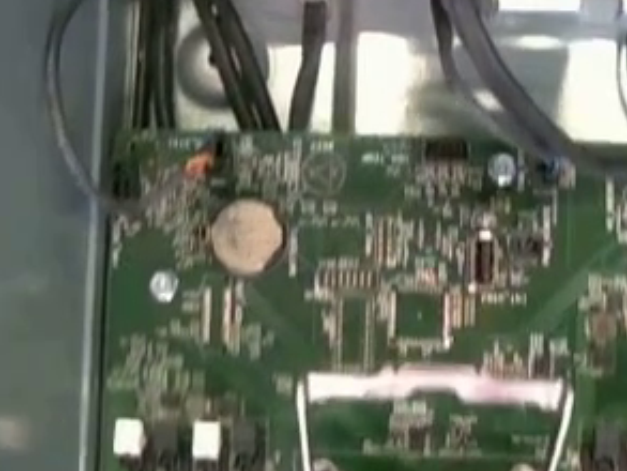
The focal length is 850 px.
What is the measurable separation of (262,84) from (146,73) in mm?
36

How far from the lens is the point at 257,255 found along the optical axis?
0.773ft

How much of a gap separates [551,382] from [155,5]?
0.531 ft

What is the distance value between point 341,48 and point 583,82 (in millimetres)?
74

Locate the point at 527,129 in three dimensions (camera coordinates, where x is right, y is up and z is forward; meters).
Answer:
(0.050, 0.025, 0.197)

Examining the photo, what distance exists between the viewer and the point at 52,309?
0.213m

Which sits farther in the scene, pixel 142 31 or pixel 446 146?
pixel 142 31

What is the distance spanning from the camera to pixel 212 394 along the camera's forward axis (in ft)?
0.785

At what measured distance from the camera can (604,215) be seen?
0.767 ft

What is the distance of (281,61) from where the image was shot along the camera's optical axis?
0.263 metres

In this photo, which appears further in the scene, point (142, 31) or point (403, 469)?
point (142, 31)

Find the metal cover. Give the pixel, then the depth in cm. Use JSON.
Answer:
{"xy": [484, 388], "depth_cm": 23.2}

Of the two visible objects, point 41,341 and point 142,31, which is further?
point 142,31

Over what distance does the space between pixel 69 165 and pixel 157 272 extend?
0.040 meters

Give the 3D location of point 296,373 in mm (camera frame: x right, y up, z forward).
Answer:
(-4, -38, 237)

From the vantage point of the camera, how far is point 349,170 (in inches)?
9.50

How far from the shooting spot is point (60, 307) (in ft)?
0.719

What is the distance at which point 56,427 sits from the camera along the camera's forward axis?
0.217 m
